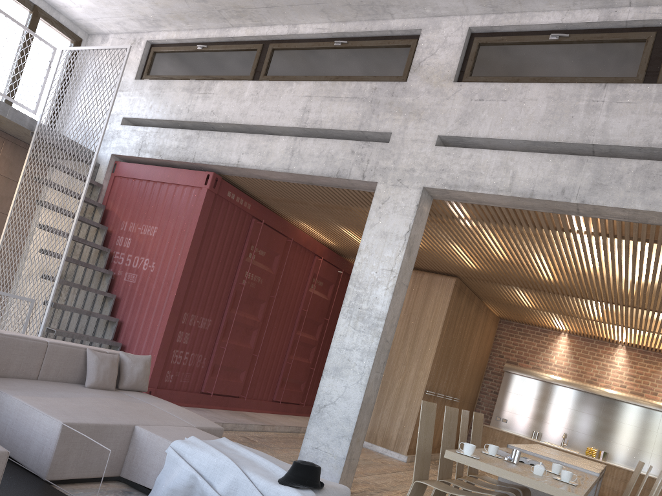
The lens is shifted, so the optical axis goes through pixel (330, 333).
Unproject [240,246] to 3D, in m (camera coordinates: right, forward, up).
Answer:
(-1.30, 8.13, 1.25)

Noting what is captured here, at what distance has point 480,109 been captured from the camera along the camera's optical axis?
18.5ft

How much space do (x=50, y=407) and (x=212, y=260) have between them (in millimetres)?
4097

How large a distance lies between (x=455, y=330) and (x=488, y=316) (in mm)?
2090

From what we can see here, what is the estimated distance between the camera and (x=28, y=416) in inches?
150

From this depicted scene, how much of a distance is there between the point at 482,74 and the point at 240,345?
16.2 ft

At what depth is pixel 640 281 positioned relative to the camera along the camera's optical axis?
22.6 ft

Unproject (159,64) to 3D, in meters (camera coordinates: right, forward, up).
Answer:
(-2.47, 8.14, 3.86)

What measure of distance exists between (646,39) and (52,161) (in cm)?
689

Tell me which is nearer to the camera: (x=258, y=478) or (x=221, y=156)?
(x=258, y=478)

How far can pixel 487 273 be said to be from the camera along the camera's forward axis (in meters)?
8.88

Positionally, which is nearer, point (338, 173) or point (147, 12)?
point (338, 173)

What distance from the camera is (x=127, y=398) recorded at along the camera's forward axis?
499 centimetres

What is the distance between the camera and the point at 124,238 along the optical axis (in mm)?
7890

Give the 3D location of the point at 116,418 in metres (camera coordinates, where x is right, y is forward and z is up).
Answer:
(-1.57, 4.16, -0.63)

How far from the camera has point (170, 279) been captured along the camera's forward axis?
24.1ft

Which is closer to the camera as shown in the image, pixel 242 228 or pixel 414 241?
pixel 414 241

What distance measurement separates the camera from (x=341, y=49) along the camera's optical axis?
6.69m

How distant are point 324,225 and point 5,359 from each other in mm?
5350

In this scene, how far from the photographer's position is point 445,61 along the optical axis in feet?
19.4

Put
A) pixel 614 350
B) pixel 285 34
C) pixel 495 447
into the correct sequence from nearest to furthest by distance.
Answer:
1. pixel 495 447
2. pixel 285 34
3. pixel 614 350

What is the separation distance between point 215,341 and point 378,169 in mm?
3554

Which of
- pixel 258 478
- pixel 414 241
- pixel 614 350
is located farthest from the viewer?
pixel 614 350
